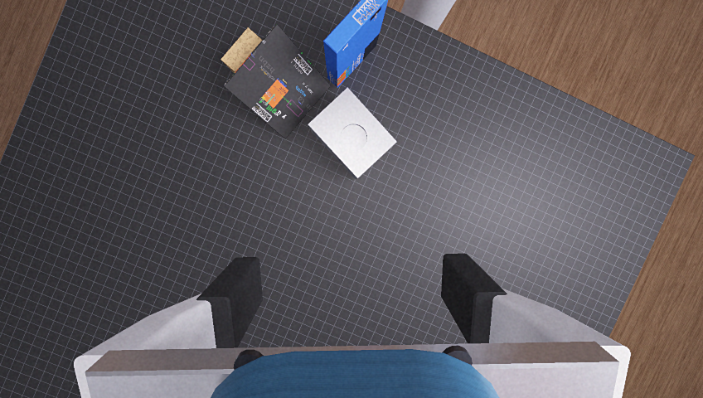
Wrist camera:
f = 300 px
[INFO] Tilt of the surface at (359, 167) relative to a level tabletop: 0 degrees
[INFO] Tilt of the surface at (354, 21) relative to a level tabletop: 0 degrees
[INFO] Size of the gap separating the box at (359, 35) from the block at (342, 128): 0.7 inches
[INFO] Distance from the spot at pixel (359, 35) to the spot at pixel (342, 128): 3.5 inches
